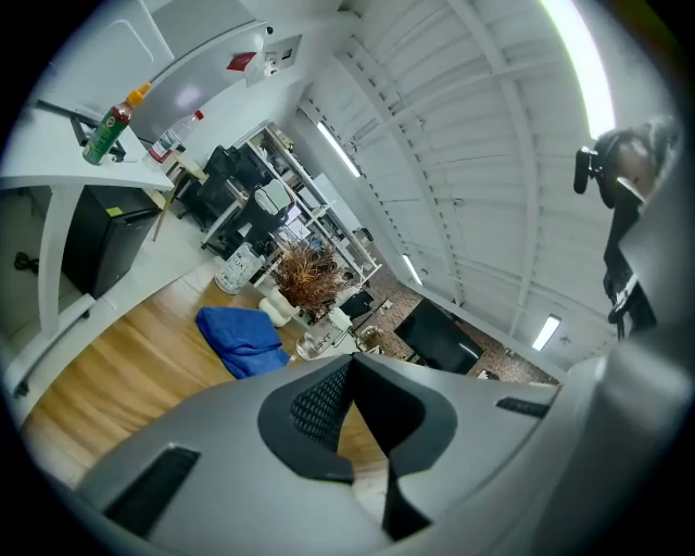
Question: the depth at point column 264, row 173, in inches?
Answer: About 104.0 in

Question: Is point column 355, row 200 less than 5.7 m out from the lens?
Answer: Yes

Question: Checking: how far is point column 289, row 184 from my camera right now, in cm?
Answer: About 291.9 cm

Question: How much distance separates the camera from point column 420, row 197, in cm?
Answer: About 230.1 cm

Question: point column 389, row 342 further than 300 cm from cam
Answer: Yes

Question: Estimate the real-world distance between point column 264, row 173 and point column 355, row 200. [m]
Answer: About 2.058 m

